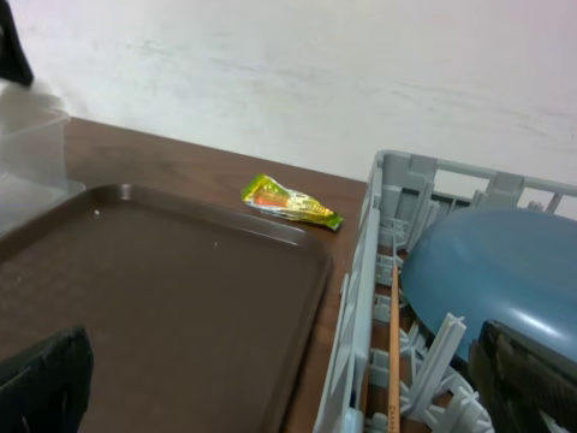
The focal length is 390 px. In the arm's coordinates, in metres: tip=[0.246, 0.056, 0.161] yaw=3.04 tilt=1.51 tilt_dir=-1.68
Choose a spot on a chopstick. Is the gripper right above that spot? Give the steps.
Chopstick: at (394, 404)
Where the gripper would land: below the image
Offset right in the image ≈ 0.089 m
Offset up in the image ≈ 0.095 m
Image right, in the arm's axes = (cos(yaw), sin(yaw)) = (cos(3.04), sin(3.04)) = (-0.995, 0.101)
Image up, in the arm's axes = (-sin(yaw), cos(yaw)) = (-0.101, -0.995)
Move = offset right · image right + offset up · image up = 0.089 · (-0.995, 0.101) + 0.095 · (-0.101, -0.995) = (-0.098, -0.086) m
New position = tip + move = (0.246, 0.056) + (-0.098, -0.086) = (0.148, -0.030) m
Length of the move = √((-0.098)² + (-0.086)²) = 0.130 m
Lined up (within 0.02 m)? 0.130 ≥ 0.02, so no
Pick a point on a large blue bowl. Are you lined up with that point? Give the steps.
Large blue bowl: at (521, 268)
Where the gripper would land: below the image
Offset right in the image ≈ 0.170 m
Offset up in the image ≈ 0.146 m
Image right, in the arm's axes = (cos(yaw), sin(yaw)) = (cos(3.04), sin(3.04)) = (-0.995, 0.101)
Image up, in the arm's axes = (-sin(yaw), cos(yaw)) = (-0.101, -0.995)
Move = offset right · image right + offset up · image up = 0.170 · (-0.995, 0.101) + 0.146 · (-0.101, -0.995) = (-0.184, -0.128) m
New position = tip + move = (0.246, 0.056) + (-0.184, -0.128) = (0.062, -0.072) m
Length of the move = √((-0.184)² + (-0.128)²) = 0.224 m
Lined up (within 0.02 m)? 0.224 ≥ 0.02, so no
